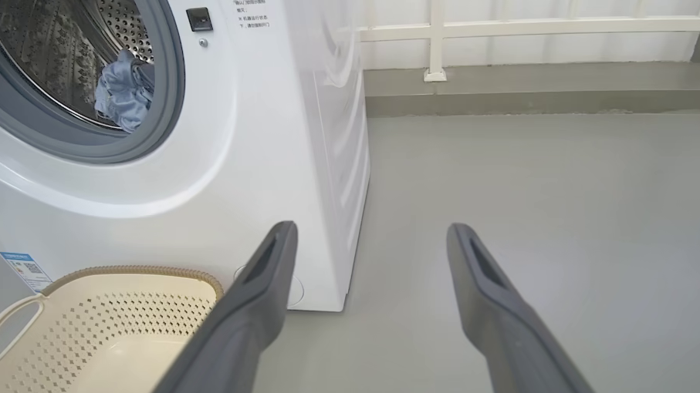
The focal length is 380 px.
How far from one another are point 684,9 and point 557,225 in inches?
31.08

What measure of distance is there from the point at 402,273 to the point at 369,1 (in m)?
0.76

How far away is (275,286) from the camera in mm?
79

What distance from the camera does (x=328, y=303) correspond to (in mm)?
568

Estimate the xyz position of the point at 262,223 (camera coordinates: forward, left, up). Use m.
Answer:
(0.485, 0.109, -0.034)

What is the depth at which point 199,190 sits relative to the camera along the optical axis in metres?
0.47

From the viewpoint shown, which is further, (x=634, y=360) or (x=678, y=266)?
(x=678, y=266)

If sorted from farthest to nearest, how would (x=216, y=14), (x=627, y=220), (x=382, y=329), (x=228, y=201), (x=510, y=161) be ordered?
(x=510, y=161), (x=627, y=220), (x=382, y=329), (x=228, y=201), (x=216, y=14)

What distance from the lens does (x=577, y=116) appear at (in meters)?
0.99

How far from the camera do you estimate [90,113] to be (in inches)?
20.98

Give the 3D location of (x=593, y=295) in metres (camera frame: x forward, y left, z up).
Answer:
(0.567, -0.369, -0.150)

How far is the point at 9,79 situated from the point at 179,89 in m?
0.27

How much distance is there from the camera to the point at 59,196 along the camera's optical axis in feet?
1.73

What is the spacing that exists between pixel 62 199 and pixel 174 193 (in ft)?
0.57

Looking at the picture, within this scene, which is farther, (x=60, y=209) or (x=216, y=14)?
(x=60, y=209)

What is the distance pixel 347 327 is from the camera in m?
0.58

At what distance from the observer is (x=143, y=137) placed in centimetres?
45.1

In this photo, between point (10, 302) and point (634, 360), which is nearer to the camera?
point (634, 360)

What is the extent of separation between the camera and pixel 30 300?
0.52 metres

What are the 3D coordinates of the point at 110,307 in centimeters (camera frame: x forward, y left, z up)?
(58.7, 36.1, -16.8)

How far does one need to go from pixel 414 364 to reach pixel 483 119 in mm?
753

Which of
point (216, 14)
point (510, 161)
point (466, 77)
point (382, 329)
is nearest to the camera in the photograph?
point (216, 14)

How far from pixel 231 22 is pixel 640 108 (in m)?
1.09
